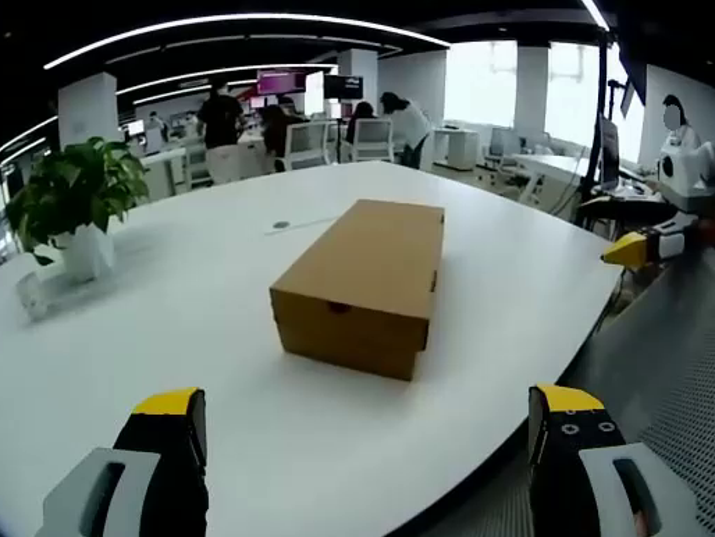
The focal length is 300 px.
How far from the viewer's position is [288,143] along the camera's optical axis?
100.66 inches

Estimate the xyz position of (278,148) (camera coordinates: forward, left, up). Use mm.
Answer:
(2633, 774, 1166)

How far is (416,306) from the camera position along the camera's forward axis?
0.255 metres

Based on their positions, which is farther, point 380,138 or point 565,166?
point 380,138

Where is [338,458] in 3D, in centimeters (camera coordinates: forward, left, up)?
(21.6, 1.8, -16.4)

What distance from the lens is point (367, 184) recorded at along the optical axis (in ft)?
3.167

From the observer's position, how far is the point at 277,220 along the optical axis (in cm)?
68.9

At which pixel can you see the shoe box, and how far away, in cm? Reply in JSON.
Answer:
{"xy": [362, 284], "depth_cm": 28.6}

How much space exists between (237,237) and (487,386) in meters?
0.561

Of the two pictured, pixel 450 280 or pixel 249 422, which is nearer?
pixel 249 422

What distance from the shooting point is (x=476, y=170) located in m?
4.644

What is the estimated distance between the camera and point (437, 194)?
33.94 inches

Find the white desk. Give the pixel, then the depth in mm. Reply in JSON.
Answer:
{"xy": [192, 335], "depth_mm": 343}

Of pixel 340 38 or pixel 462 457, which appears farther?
pixel 340 38

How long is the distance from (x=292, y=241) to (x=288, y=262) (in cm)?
8.5

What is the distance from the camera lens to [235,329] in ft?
1.182

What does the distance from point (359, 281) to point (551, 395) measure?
0.220 m

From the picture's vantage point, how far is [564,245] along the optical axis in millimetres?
560

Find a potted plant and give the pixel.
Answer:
(74, 202)

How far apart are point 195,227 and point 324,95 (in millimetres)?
3572
